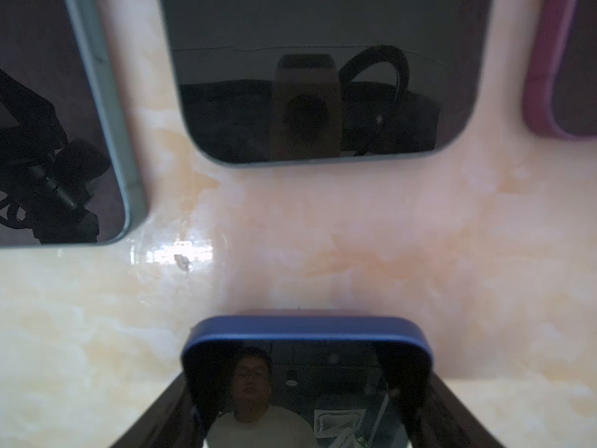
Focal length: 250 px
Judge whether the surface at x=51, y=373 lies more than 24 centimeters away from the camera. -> No
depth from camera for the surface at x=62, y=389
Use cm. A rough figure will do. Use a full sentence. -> The z-distance from the camera to the surface at x=62, y=389 is 10 centimeters.
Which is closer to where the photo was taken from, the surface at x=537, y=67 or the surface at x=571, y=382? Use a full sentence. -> Comparing the surface at x=537, y=67 and the surface at x=571, y=382, the smaller distance from the camera belongs to the surface at x=537, y=67.
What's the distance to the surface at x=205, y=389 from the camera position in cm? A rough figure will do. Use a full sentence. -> The distance between the lens and the surface at x=205, y=389 is 7 centimeters.
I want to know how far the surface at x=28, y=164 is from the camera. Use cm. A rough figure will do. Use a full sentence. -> The z-distance from the camera to the surface at x=28, y=164 is 7 centimeters.
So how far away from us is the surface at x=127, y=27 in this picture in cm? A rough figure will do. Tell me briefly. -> The surface at x=127, y=27 sits 6 centimeters from the camera.
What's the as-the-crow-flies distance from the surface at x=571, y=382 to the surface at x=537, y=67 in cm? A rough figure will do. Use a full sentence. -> The 3D distance between the surface at x=571, y=382 and the surface at x=537, y=67 comes to 11 centimeters.
